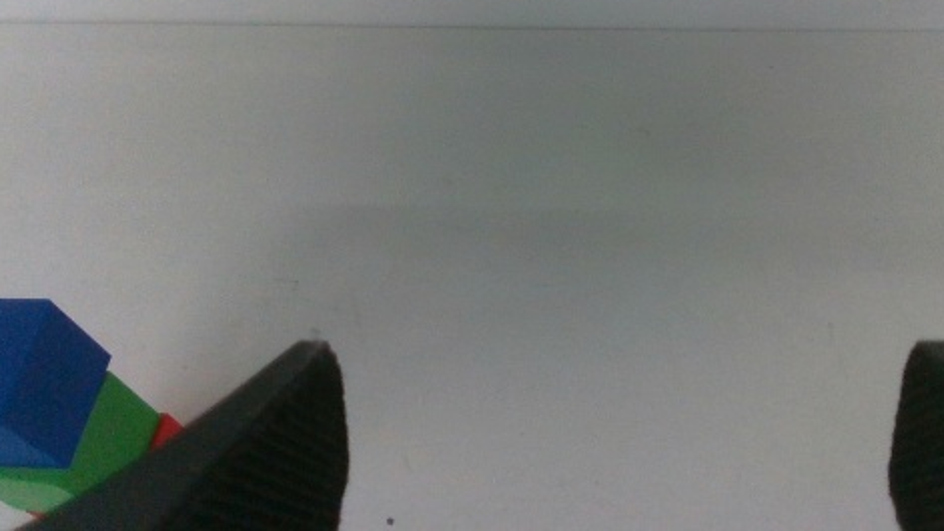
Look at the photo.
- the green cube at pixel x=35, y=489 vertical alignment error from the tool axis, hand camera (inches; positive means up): -7
